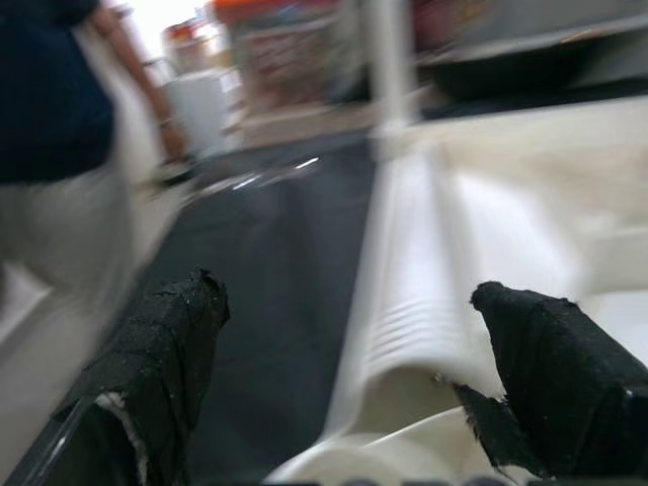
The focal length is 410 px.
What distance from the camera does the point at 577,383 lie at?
68mm

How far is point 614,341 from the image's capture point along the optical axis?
6.9cm

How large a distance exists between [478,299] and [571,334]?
0.034 meters

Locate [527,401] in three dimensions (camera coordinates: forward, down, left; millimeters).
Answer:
(83, 32, -40)

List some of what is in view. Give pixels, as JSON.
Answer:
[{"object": "blurred ribbed white tube", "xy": [406, 305]}]

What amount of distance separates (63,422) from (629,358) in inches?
3.29

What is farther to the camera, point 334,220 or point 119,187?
point 119,187

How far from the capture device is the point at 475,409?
0.319ft

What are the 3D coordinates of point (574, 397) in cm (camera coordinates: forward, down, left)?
(6.9, 2.6, -4.1)

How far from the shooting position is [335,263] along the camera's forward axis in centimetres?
26.9

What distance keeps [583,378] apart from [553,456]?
1.8 cm

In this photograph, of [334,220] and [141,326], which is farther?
[334,220]

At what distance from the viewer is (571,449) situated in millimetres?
70

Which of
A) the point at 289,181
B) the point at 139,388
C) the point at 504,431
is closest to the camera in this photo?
the point at 139,388

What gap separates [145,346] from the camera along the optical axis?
67mm

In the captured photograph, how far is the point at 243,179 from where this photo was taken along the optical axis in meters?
0.452

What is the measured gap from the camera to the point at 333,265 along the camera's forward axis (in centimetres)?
26.8

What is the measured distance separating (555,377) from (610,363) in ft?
0.038
